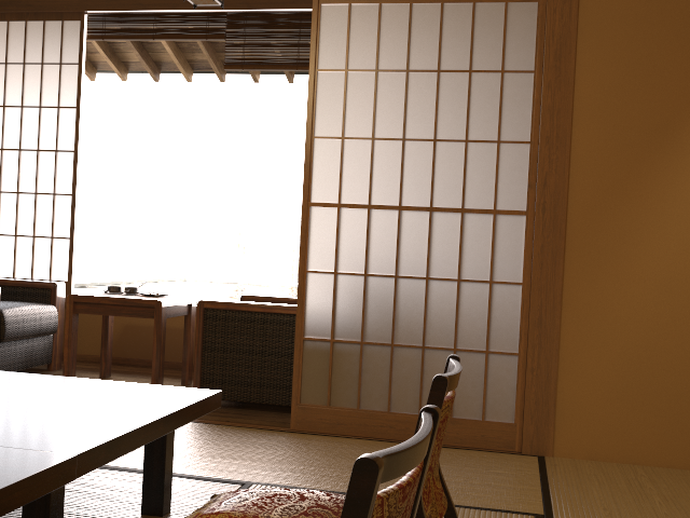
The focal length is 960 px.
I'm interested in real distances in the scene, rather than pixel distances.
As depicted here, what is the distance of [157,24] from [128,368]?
2227 mm

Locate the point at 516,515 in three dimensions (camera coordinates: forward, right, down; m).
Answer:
(3.04, 0.54, 0.81)

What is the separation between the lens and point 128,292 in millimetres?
5240

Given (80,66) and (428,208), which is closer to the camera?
(428,208)

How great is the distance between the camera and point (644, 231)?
394 centimetres

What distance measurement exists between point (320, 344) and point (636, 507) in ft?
12.3

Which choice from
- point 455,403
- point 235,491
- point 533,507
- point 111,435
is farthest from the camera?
point 455,403

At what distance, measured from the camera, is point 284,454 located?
3.70 metres

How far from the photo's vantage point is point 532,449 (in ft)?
13.1

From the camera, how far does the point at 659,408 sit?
3.93 metres

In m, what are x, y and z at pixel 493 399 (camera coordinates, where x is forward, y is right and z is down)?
(7.32, 1.12, 1.07)

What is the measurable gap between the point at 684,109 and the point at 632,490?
4.99 ft

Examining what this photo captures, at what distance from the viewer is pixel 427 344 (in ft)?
23.8

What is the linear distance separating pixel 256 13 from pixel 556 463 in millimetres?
3491

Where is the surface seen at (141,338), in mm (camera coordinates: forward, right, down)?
(6086, -1310, 511)

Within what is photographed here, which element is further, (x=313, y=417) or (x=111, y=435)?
(x=313, y=417)

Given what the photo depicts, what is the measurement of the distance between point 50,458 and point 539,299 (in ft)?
8.37

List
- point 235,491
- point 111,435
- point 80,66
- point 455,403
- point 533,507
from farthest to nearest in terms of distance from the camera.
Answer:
1. point 455,403
2. point 80,66
3. point 533,507
4. point 235,491
5. point 111,435

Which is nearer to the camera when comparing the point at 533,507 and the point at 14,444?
the point at 14,444

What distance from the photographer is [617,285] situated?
3957 millimetres

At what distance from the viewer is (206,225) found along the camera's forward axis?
1237cm

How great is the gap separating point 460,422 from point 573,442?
459mm

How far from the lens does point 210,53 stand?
7394 millimetres
